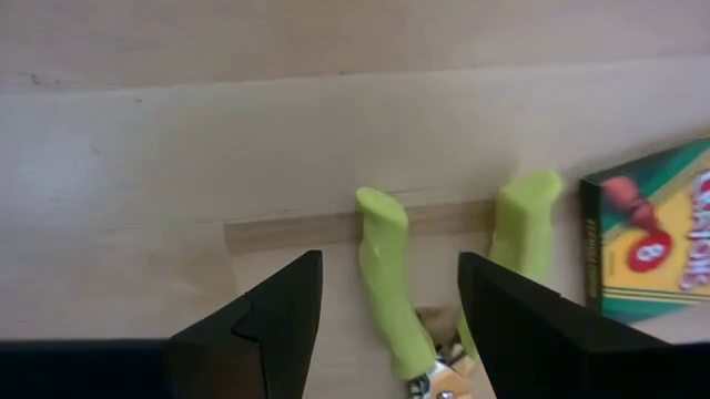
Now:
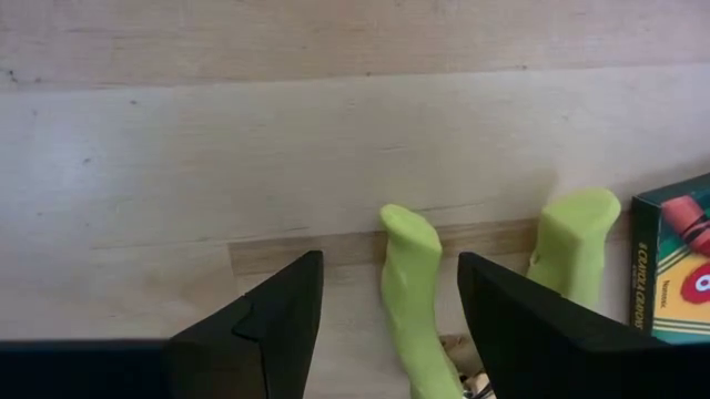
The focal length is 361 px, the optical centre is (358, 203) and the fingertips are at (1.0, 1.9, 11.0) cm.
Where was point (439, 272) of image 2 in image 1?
[411, 249]
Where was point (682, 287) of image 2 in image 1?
[626, 257]
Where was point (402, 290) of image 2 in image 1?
[375, 263]
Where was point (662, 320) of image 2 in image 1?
[611, 288]
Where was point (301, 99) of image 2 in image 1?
[284, 95]
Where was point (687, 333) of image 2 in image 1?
[635, 300]
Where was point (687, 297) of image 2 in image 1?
[631, 266]
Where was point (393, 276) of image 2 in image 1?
[370, 254]
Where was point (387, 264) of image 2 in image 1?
[363, 243]
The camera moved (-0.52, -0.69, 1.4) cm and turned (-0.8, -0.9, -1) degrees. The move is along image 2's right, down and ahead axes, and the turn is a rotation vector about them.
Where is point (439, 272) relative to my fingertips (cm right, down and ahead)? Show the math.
In image 1: (411, 249)
Lens distortion: small
Corrected for the turn = (411, 249) rotated by (0.8, 0.9, 1) degrees = (416, 245)
Parallax in y = 245 − 272 = -27 px
Pixels from centre = 245 − 203 = 42 px
Depth = (focal length × move down − pixels from centre × move ahead) ÷ parallax = (361 × (-0.69) − 42 × 1.4) ÷ (-27) = (-249.09 − 58.8) ÷ (-27) = -307.89 ÷ (-27) = 11.4 cm
Right of the camera = (x − centre x) × depth ÷ focal length = (439 − 358) × 11.4 ÷ 361 = 2.6 cm
Down from the camera = (y − centre y) × depth ÷ focal length = (272 − 203) × 11.4 ÷ 361 = 2.2 cm
From the fingertips = (right, down, depth) − fingertips = (2.6, 2.2, 11.4) − (1.0, 1.9, 11.0) = (1.6, 0.3, 0.4) cm
Between the fingers? yes
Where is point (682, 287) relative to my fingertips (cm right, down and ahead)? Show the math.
In image 1: (626, 257)
Lens distortion: small
Corrected for the turn = (626, 257) rotated by (0.8, 0.9, 1) degrees = (633, 257)
Parallax in x = 633 − 682 = -49 px
Pixels from centre = 633 − 358 = 275 px
Depth = (focal length × move right − pixels from centre × move ahead) ÷ parallax = (361 × (-0.52) − 275 × 1.4) ÷ (-49) = (-187.72 − 385) ÷ (-49) = -572.72 ÷ (-49) = 11.7 cm
Right of the camera ≈ 10.7 cm
Down from the camera ≈ 2.8 cm
From the fingertips = (right, down, depth) − fingertips = (10.7, 2.8, 11.7) − (1.0, 1.9, 11.0) = (9.7, 0.9, 0.7) cm
Between the fingers? no
